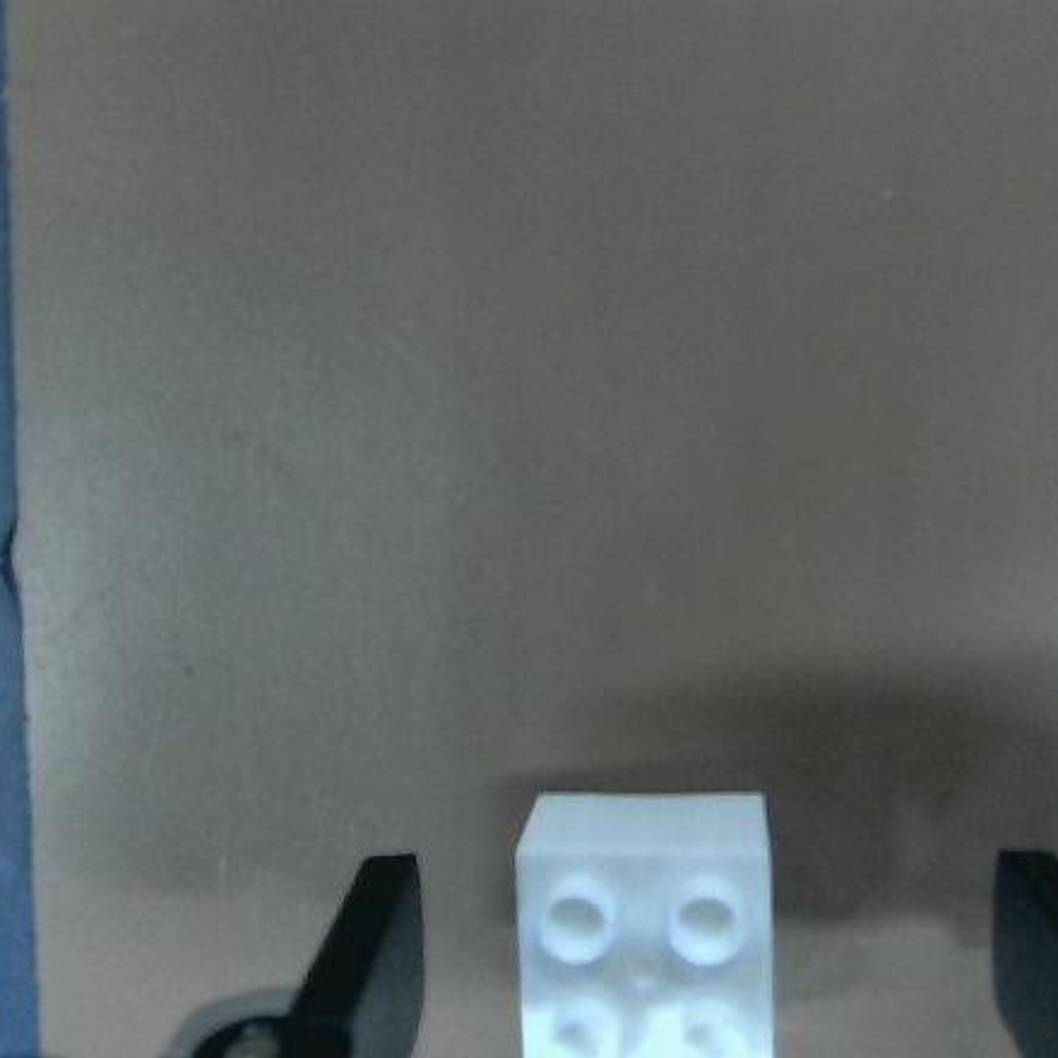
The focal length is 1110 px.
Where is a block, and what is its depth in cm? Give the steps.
Pixel: (640, 890)
Edge pixels: (518, 925), (770, 925)
Apparent size = 770 - 518 = 252 px
Actual size ≈ 3.3 cm
Distance = focal length × actual size / apparent size = 1110 × 3.3 / 252 = 14.5 cm
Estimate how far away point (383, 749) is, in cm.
16.4
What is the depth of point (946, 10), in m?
0.149
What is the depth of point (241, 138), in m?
0.158
